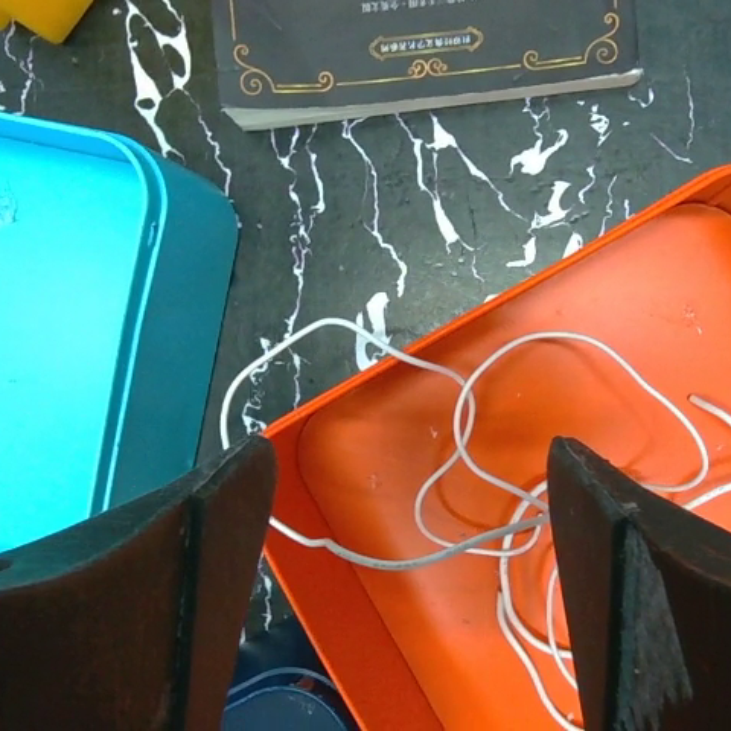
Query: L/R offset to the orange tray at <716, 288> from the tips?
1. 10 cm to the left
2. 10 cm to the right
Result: 2
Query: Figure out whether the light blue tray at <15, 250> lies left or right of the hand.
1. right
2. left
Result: 2
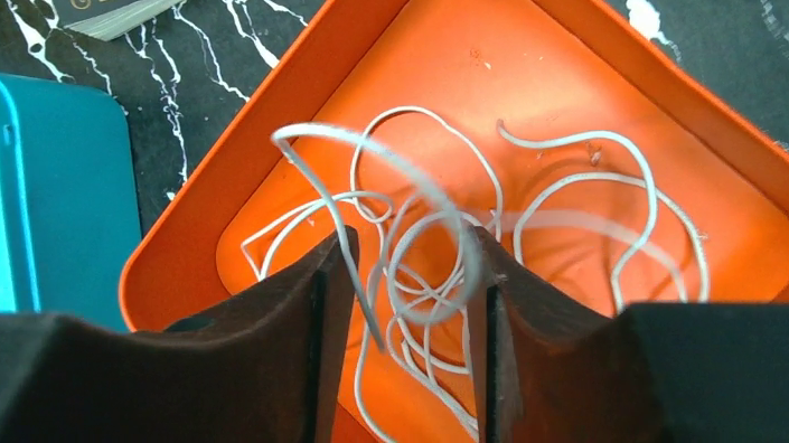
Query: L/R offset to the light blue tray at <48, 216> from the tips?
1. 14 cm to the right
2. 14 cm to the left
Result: 2
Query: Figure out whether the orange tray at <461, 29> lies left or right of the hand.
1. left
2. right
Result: 2
